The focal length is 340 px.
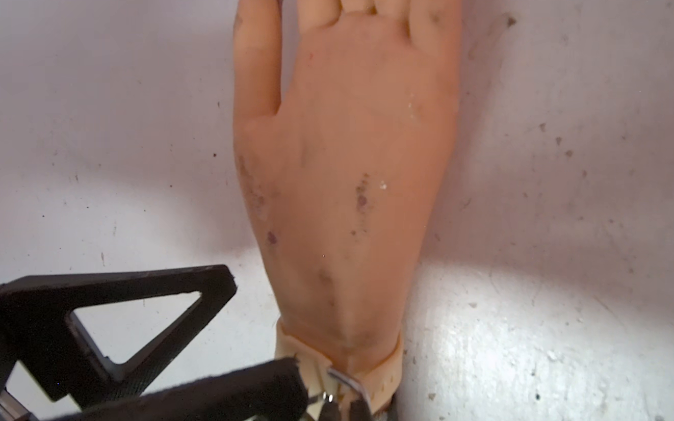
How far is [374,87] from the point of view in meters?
0.10

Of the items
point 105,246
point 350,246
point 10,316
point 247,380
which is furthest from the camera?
point 105,246

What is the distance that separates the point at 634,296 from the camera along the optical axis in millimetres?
102

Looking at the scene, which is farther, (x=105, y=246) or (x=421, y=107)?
(x=105, y=246)

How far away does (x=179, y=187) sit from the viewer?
0.695ft

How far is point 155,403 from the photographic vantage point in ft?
0.25

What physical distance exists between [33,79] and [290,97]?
0.963 ft

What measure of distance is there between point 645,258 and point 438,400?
0.09 metres

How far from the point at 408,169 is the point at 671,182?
0.247 feet

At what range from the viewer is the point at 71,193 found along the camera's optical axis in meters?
0.29

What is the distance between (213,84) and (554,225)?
0.553ft

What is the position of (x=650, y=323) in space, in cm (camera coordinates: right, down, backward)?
(9.8, 3.3, -10.0)

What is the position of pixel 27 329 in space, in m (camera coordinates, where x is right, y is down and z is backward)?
(-0.119, 0.043, -0.137)

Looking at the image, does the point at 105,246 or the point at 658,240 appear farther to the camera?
the point at 105,246

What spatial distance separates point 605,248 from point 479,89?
63 millimetres

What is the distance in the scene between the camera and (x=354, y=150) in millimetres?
107

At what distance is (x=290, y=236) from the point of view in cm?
12.0

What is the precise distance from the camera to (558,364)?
11.6cm

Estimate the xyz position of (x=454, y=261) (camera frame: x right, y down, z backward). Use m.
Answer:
(0.046, 0.019, -0.131)

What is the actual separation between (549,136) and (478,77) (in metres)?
0.03

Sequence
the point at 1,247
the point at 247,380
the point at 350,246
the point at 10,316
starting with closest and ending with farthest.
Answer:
1. the point at 247,380
2. the point at 350,246
3. the point at 10,316
4. the point at 1,247

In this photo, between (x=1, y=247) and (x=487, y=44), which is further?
(x=1, y=247)

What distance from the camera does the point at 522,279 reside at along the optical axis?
0.12 metres
